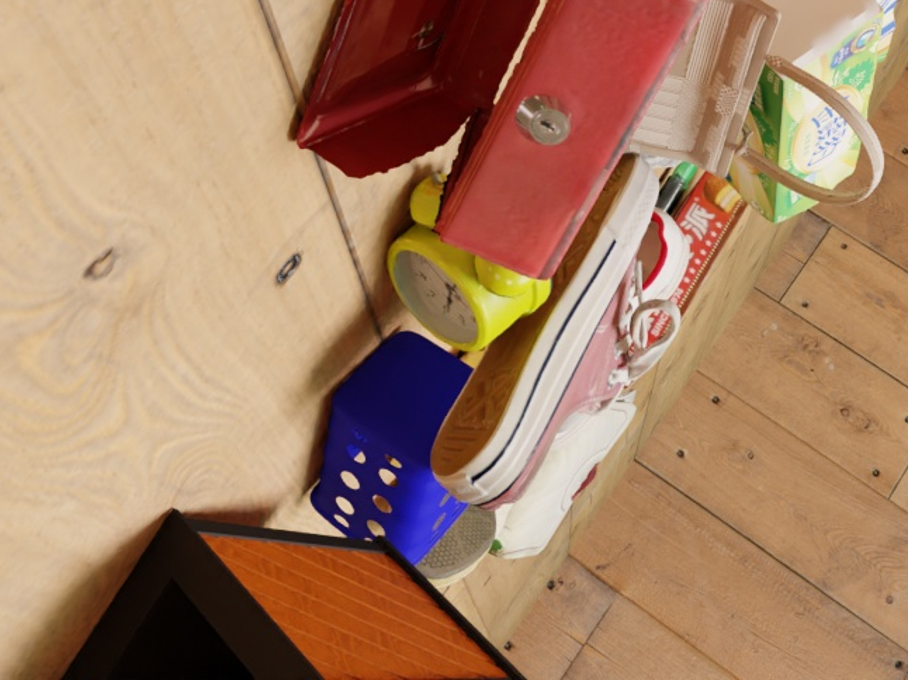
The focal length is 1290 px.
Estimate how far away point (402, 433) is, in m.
0.758
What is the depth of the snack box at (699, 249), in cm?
134.2
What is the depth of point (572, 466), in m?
1.277
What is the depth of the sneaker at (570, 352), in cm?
76.1
